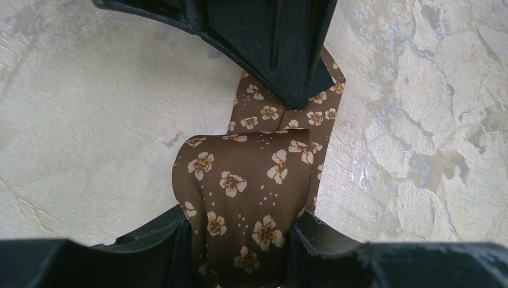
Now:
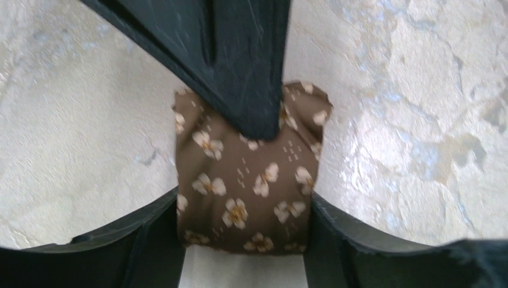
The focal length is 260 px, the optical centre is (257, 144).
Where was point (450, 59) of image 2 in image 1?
[444, 85]
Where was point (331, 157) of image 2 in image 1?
[342, 158]
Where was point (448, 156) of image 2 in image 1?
[439, 168]
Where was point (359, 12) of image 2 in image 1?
[373, 34]
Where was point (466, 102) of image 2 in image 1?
[456, 124]
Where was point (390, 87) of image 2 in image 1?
[395, 103]
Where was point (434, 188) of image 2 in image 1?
[426, 195]
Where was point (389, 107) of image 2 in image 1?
[394, 120]
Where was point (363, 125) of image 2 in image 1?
[371, 133]
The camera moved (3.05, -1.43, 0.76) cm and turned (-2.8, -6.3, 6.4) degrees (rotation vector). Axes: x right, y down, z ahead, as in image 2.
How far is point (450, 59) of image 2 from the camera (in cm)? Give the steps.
Match in image 1: (444, 85)
Lens distortion: small
Without the rotation = (444, 85) rotated by (2.8, 6.3, -6.4) degrees = (485, 41)
Parallax in x = 485 − 450 = 35 px
Pixels from centre = 485 − 257 = 228 px
Depth = (focal length × move right − pixels from centre × move ahead) / parallax = (260 × 3.05 − 228 × 0.76) / 35 = (793 − 173.28) / 35 = 619.72 / 35 = 17.7 cm
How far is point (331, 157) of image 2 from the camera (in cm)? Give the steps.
Match in image 1: (342, 158)
Lens distortion: small
Without the rotation = (342, 158) rotated by (2.8, 6.3, -6.4) degrees = (375, 134)
Parallax in x = 375 − 331 = 44 px
Pixels from centre = 375 − 257 = 118 px
Depth = (focal length × move right − pixels from centre × move ahead) / parallax = (260 × 3.05 − 118 × 0.76) / 44 = (793 − 89.68) / 44 = 703.32 / 44 = 16.0 cm
